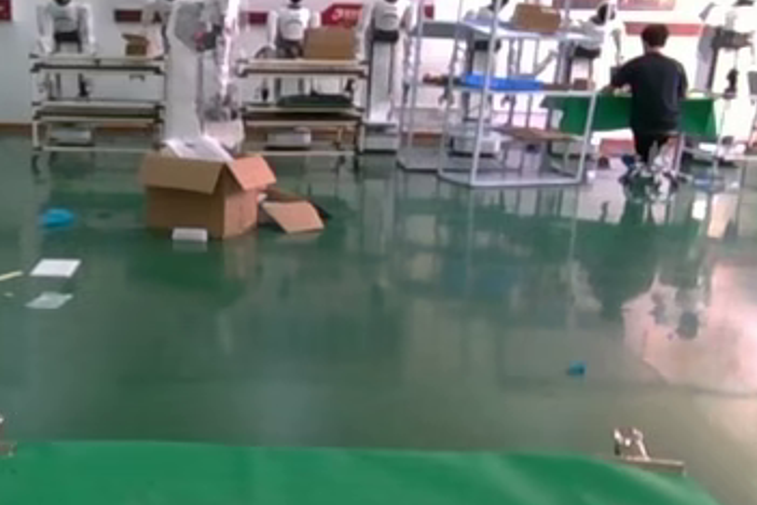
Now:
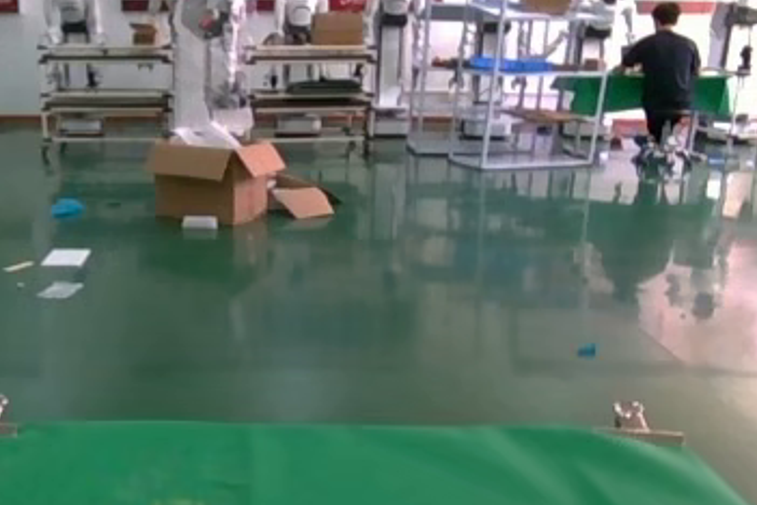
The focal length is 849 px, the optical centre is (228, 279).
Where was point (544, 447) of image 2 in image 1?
[545, 475]
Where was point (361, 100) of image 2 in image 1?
[351, 115]
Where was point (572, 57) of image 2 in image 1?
[561, 76]
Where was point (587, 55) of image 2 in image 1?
[576, 74]
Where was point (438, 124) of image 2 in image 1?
[428, 140]
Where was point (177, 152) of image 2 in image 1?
[169, 163]
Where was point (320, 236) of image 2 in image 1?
[309, 250]
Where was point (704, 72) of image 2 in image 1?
[690, 94]
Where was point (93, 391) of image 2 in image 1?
[81, 403]
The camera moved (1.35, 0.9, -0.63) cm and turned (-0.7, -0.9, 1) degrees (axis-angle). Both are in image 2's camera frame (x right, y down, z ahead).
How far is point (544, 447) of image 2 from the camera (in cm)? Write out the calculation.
Same point in image 1: (545, 475)
Lens distortion: small
Corrected for the turn = (545, 475) rotated by (0.7, 0.9, -1) degrees = (563, 460)
Disparity in x = 563 - 544 = 19 px
Pixels from centre = 563 - 228 = 335 px
Depth = (focal length × move right - pixels from centre × move ahead) / disparity = (849 × 1.35 - 335 × (-0.63)) / 19 = (1146.15 - (-211.05)) / 19 = 1357.2 / 19 = 71.4 cm
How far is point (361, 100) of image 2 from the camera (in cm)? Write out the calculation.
Same point in image 1: (351, 115)
Lens distortion: small
Corrected for the turn = (351, 115) rotated by (0.7, 0.9, -1) degrees = (362, 102)
Disparity in y = 102 - 100 = 2 px, too small to triangulate
Estimated depth ≈ 666.1 cm
